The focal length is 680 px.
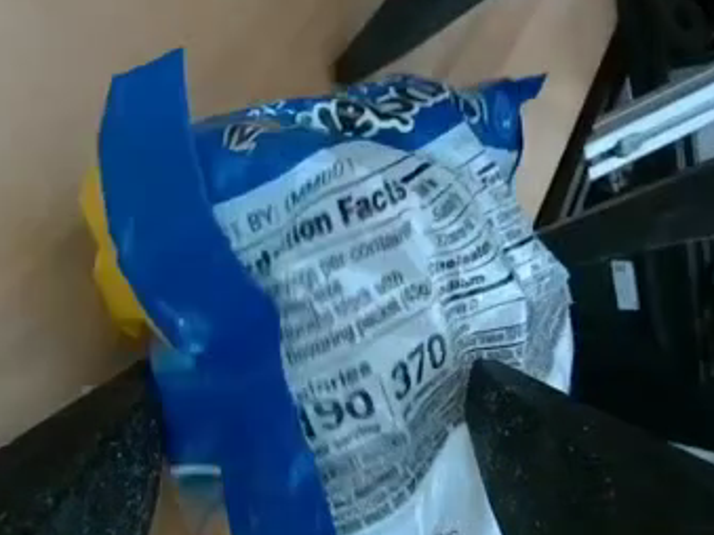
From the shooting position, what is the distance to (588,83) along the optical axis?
365mm

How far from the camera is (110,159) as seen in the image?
8.3cm

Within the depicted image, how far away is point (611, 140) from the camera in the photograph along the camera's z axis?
350 millimetres

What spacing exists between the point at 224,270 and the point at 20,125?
0.132 ft

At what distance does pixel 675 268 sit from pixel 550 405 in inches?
17.30

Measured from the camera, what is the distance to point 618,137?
0.351 meters

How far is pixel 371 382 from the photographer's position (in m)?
0.098

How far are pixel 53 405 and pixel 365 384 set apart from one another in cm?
4.8

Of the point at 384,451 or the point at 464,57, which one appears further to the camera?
the point at 464,57

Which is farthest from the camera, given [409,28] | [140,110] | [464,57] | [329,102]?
[464,57]

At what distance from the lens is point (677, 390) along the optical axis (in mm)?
561

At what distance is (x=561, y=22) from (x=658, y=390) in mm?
346

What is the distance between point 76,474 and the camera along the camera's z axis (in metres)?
0.064

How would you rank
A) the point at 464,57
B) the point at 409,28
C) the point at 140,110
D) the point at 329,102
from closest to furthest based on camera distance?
1. the point at 140,110
2. the point at 329,102
3. the point at 409,28
4. the point at 464,57

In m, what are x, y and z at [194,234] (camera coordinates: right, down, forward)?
(-0.020, -0.004, 0.084)

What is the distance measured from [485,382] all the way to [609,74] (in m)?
0.337

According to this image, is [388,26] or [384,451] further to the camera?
[388,26]

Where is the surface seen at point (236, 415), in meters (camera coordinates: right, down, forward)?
(-0.016, 0.019, 0.087)

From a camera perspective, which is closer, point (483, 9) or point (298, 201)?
point (298, 201)

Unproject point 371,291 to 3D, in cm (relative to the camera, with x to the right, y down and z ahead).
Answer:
(0.2, 0.3, 10.0)

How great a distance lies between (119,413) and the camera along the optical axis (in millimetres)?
80

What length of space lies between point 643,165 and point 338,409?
398 millimetres

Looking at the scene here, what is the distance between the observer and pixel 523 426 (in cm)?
9.2
